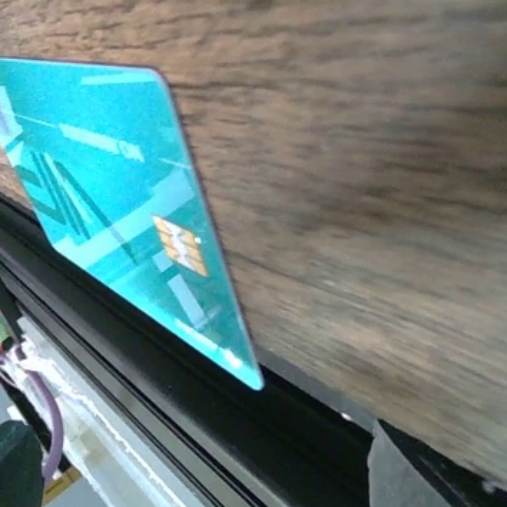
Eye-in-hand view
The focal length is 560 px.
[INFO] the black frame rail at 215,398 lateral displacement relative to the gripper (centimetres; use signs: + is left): -0.2
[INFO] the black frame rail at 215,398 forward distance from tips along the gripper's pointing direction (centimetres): 3.6
